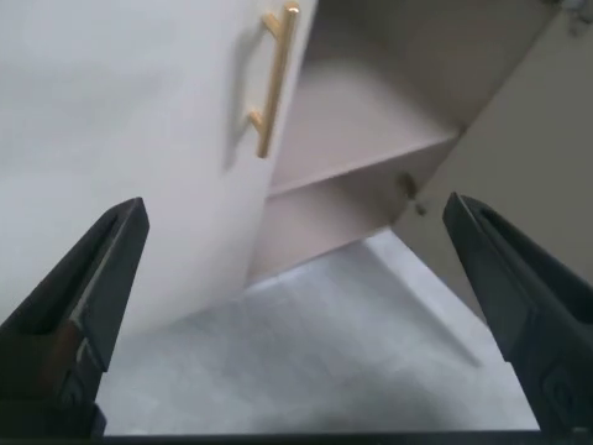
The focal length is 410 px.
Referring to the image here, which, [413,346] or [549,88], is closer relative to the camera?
[549,88]

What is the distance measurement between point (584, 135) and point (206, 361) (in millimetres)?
714

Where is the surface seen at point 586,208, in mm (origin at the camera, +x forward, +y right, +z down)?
(643, 439, -21)

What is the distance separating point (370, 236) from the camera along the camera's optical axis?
3.129ft

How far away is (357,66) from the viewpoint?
2.537 ft

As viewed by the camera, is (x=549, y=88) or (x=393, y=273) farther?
(x=393, y=273)

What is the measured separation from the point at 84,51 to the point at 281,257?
645 mm

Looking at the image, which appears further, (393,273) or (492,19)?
(393,273)

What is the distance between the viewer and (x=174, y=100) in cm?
30.8

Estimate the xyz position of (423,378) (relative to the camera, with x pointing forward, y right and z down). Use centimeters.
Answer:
(84.0, 25.7, 32.0)

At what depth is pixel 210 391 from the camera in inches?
28.61

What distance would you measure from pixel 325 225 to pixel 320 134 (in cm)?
32.4

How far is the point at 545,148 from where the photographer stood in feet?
2.145

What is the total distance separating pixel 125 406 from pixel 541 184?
79.3 centimetres

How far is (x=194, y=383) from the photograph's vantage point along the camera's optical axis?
0.728 meters

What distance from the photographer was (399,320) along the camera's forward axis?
89.1 cm

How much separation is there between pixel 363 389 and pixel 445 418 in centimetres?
17.2

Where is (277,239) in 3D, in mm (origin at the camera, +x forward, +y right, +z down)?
(870, -43, 36)

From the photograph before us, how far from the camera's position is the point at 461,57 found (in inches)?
28.01

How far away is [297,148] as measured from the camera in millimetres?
603

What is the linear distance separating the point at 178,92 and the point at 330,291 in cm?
65.2
